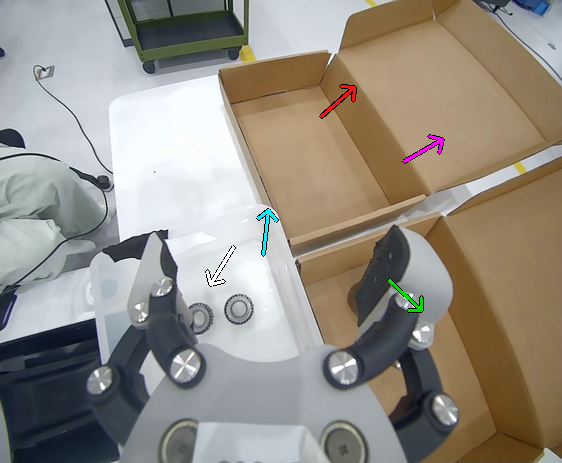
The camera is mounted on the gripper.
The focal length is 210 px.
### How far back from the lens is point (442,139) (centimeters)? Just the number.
28.8

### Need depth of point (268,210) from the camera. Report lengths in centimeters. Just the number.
22.6

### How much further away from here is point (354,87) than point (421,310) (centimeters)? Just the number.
26.7

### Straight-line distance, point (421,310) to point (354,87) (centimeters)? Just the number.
38.4

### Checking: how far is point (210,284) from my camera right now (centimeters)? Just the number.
28.9

